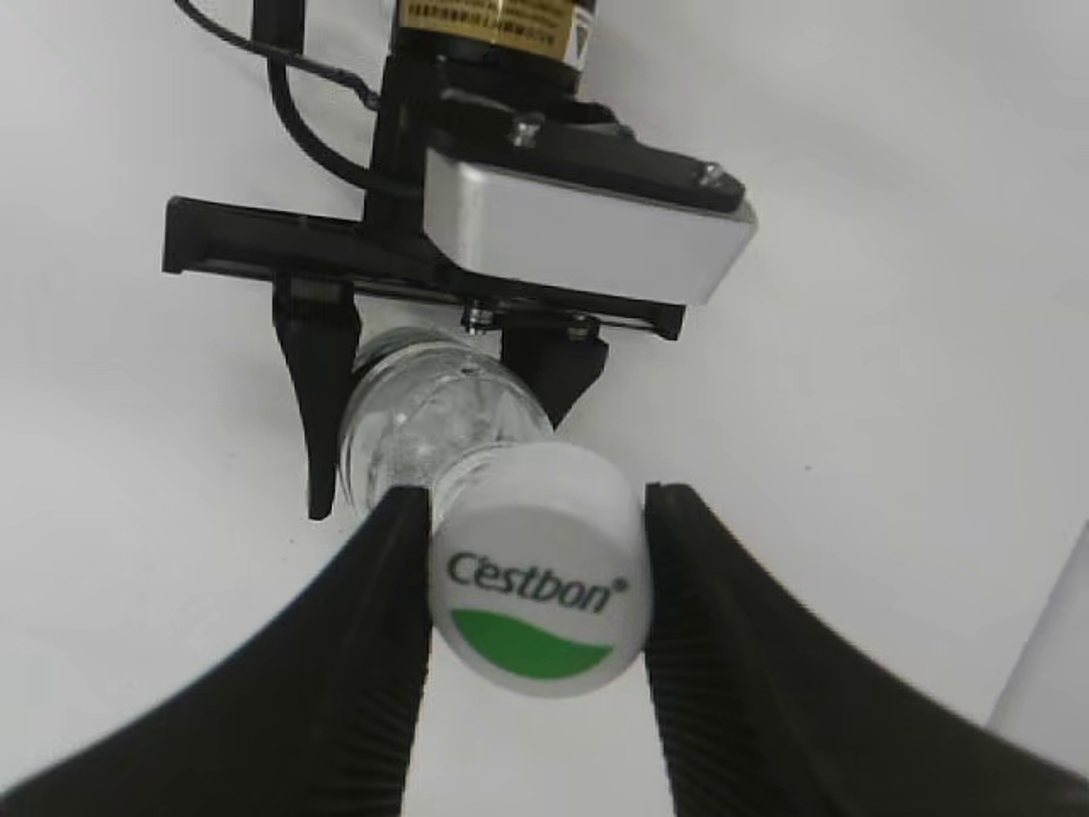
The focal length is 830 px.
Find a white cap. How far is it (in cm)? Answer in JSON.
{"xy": [541, 591], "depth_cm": 11.1}
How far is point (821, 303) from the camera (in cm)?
37.7
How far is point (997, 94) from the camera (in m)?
0.389
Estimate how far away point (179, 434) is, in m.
0.304
